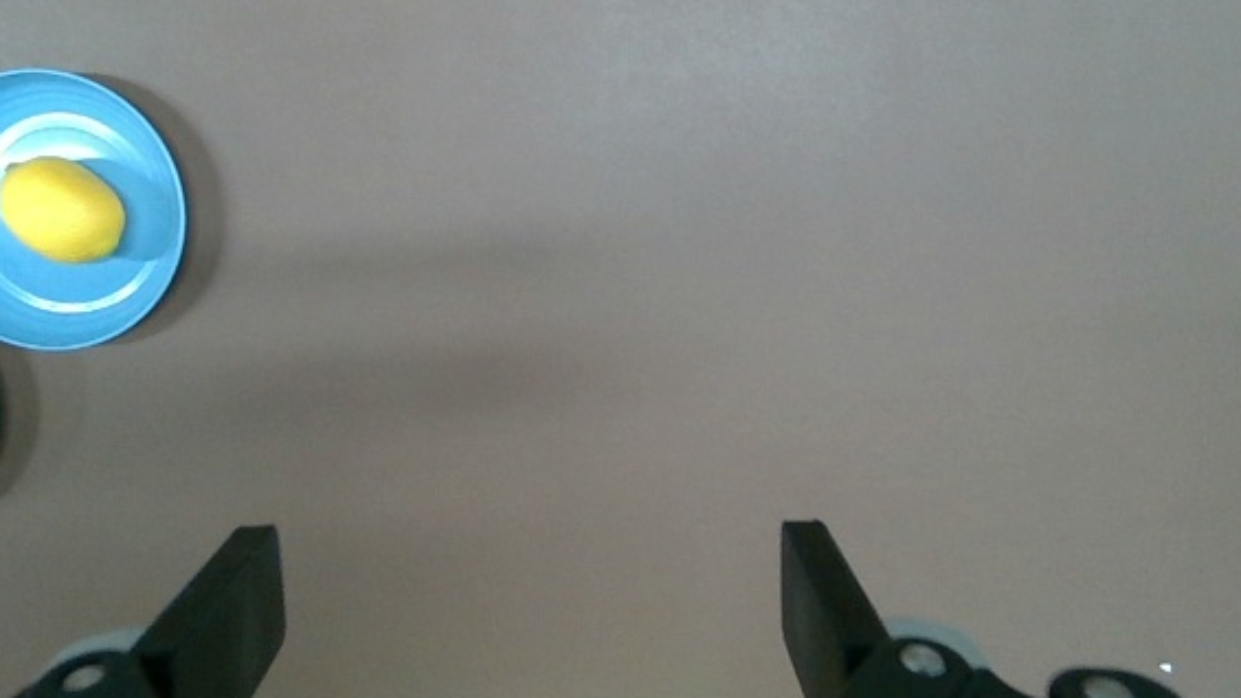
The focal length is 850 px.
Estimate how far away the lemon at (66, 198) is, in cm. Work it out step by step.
Physical span ≈ 6.1 cm
Edges: (40, 251), (82, 167)
Span in the image = √((82 - 40)² + (251 - 167)²) = 94 px
Distance = focal length · physical span / span in the image = 850 · 6.1 / 94 = 55.2 cm
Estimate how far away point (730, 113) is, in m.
0.597
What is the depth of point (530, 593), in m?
0.644
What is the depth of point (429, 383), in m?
0.624
